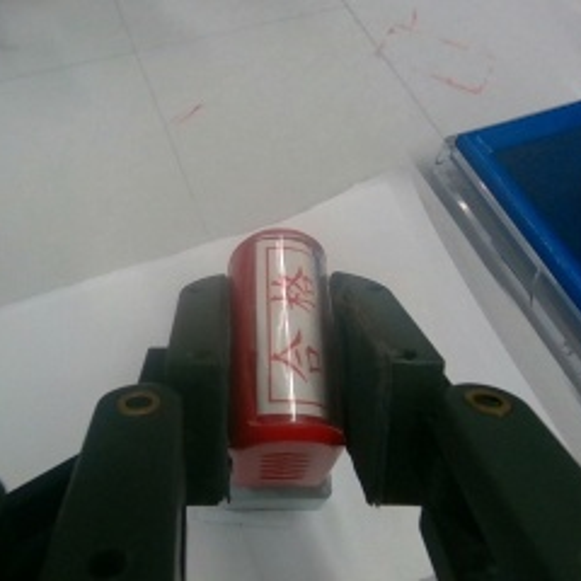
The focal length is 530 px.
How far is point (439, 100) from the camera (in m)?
0.196
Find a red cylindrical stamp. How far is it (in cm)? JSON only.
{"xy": [286, 432], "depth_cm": 8.1}
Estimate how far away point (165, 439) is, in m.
0.064
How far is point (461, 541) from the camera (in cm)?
6.6
